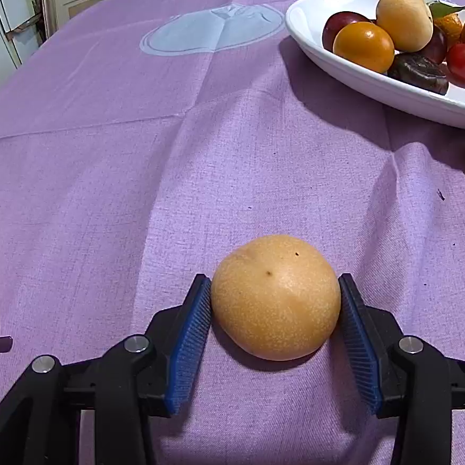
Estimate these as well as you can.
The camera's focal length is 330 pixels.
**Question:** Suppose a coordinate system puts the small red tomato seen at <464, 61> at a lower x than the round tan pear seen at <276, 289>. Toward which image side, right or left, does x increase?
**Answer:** Left

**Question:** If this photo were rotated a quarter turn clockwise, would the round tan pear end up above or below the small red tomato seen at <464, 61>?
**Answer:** Above

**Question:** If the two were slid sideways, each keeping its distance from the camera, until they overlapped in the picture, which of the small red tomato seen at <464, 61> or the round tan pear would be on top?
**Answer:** The round tan pear

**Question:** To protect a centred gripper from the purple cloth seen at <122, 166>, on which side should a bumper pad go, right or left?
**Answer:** Left

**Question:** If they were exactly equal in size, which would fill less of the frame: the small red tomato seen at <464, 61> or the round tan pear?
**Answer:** The small red tomato

